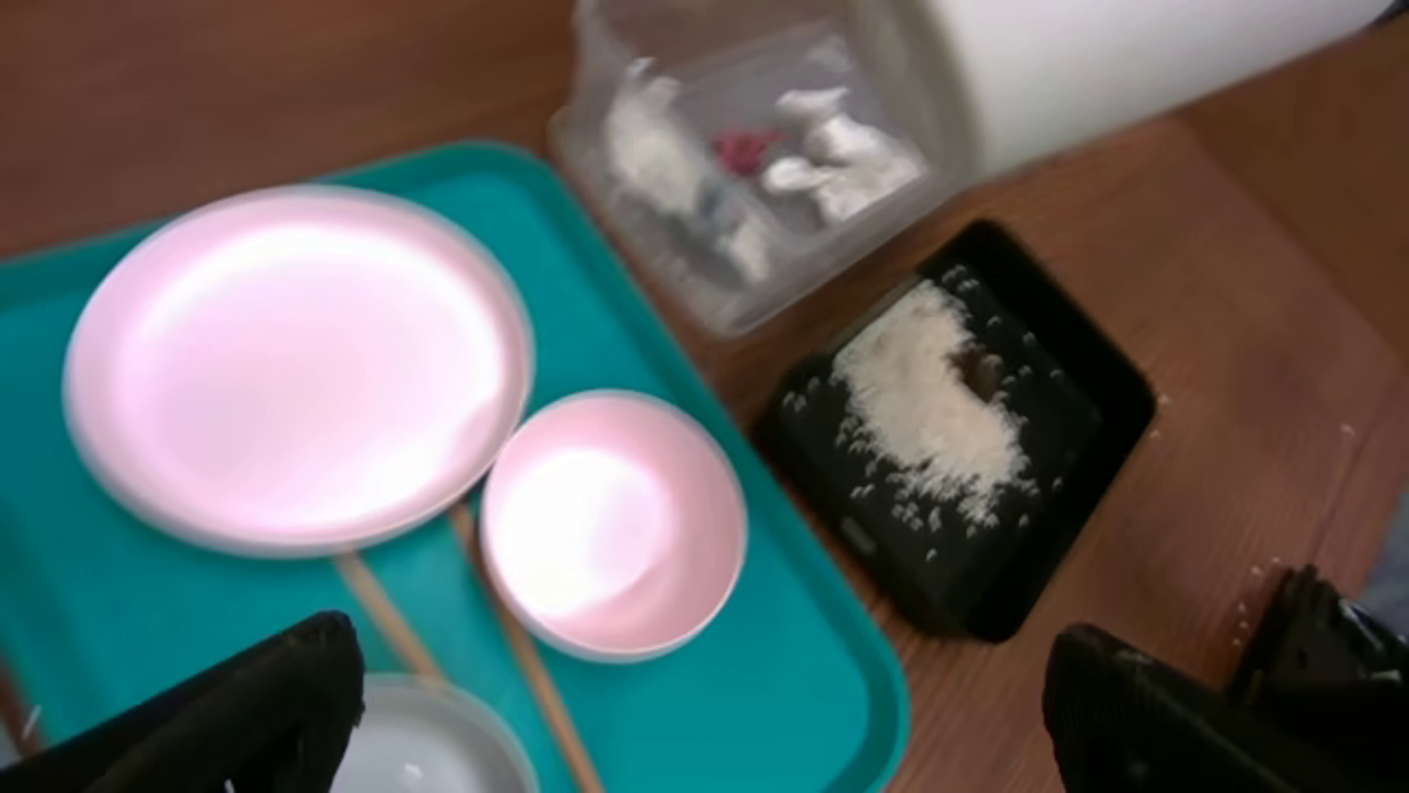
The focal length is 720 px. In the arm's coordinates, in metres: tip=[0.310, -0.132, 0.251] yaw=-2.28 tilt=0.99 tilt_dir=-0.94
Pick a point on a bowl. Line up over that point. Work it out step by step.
Bowl: at (430, 747)
Going straight down, the gripper lands at: (514, 731)
Error right in the image ~ -0.028 m
Error up in the image ~ -0.006 m
Image right, in the arm's axes = (cos(yaw), sin(yaw)) = (cos(-2.28), sin(-2.28)) = (-0.651, -0.759)
Image up, in the arm's axes = (-sin(yaw), cos(yaw)) = (0.759, -0.651)
Move = error right * image right + error up * image up = -0.028 * (-0.651, -0.759) + (-0.006) * (0.759, -0.651) = (0.014, 0.025) m
Target = tip + move = (0.310, -0.132) + (0.014, 0.025) = (0.324, -0.107) m
Distance to move = sqrt(0.014**2 + 0.025**2) = 0.029 m
Lined up before moving (within 0.02 m)? 0.029 >= 0.02, so no
